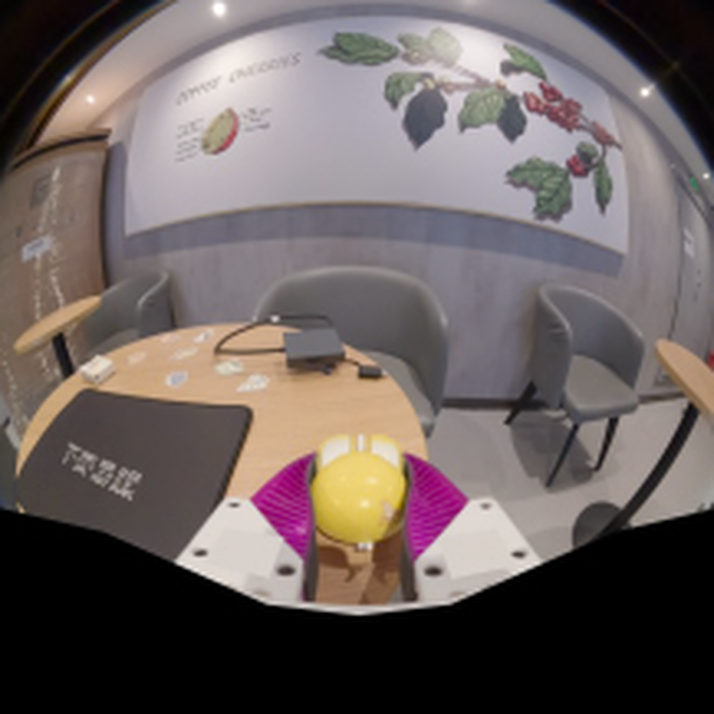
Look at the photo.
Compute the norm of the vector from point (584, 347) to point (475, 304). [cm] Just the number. 69.2
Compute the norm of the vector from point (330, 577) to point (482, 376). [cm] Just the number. 157.0
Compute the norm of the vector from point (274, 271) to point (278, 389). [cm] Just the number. 116.7
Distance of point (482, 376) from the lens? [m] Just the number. 1.528
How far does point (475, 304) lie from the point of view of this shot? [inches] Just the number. 52.1
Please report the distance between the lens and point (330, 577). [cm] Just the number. 13.6
